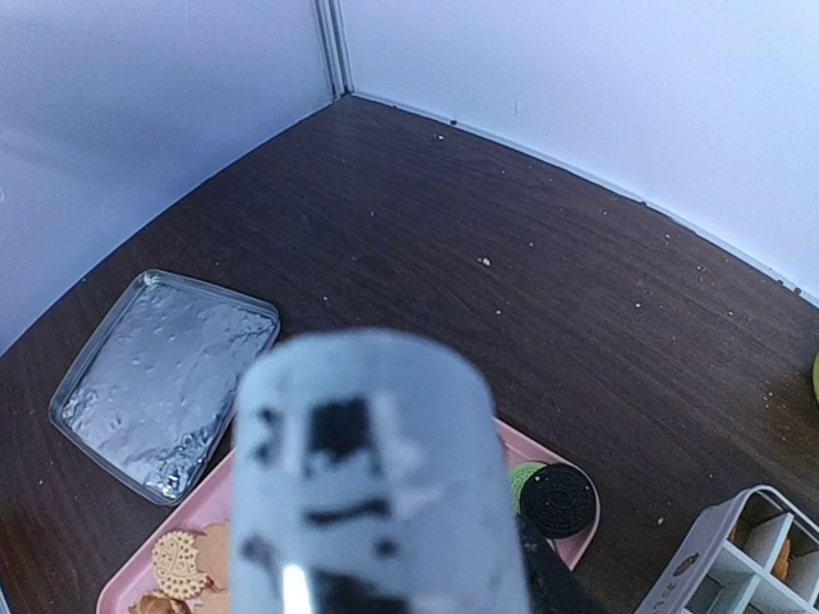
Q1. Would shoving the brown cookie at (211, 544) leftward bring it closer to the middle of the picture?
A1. no

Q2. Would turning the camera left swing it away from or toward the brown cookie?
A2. toward

